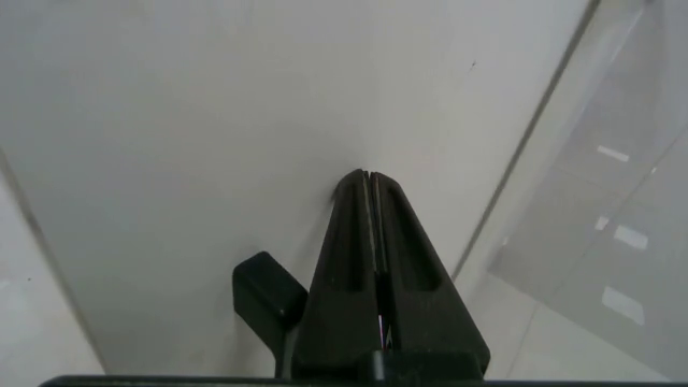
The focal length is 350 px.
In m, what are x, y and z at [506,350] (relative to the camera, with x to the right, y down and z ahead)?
(0.408, 0.390, 0.870)

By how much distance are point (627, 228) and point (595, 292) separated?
188 mm

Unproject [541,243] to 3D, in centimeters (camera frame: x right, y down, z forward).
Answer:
(49.8, 12.4, 87.8)

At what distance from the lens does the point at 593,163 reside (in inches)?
29.61

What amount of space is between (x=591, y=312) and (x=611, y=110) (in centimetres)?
49.5

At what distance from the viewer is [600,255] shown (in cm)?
80.7

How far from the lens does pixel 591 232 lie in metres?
0.802

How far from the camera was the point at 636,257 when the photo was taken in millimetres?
762

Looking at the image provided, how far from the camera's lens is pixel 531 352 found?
2.905 ft

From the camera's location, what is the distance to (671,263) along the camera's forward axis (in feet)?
2.394

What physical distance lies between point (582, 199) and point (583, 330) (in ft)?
1.242

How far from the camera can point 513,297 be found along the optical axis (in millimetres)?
971

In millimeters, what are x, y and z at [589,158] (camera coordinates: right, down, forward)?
(532, -77, 753)

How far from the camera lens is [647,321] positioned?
79.5 centimetres

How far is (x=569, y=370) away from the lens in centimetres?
85.4

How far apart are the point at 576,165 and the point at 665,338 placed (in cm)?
44.0
